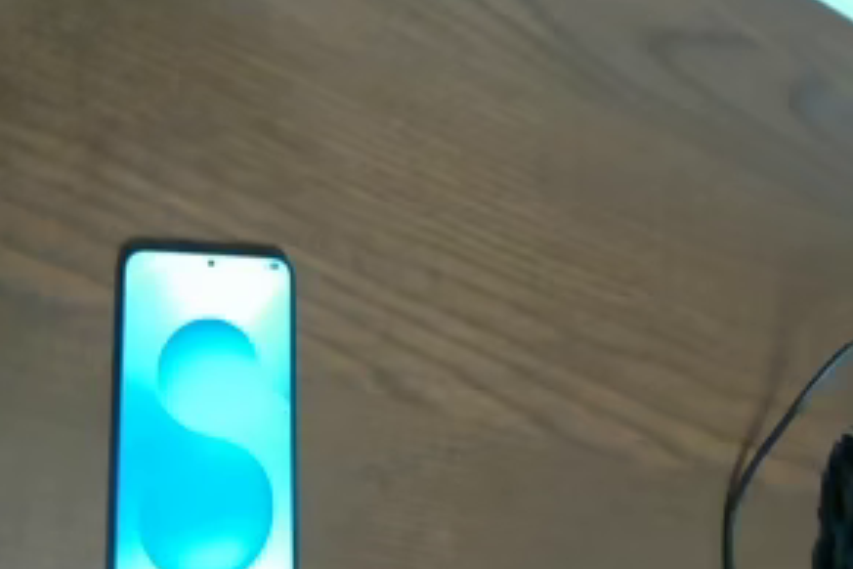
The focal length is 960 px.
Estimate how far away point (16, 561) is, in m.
0.338
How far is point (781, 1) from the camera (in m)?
0.669
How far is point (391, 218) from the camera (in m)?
0.455
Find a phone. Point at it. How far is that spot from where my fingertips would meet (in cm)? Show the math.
Where the fingertips would meet: pixel (364, 505), depth: about 9.5 cm
Phone: pixel (200, 523), depth: about 36.7 cm
Ahead = object depth - fingertip depth = 36.7 - 9.5 = 27.2 cm
Right of the fingertips: about -6.6 cm
Down from the fingertips: about 10.3 cm
Distance = sqrt(ahead^2 + right^2 + down^2) = sqrt(27.2^2 + (-6.6)^2 + 10.3^2) = 29.8 cm
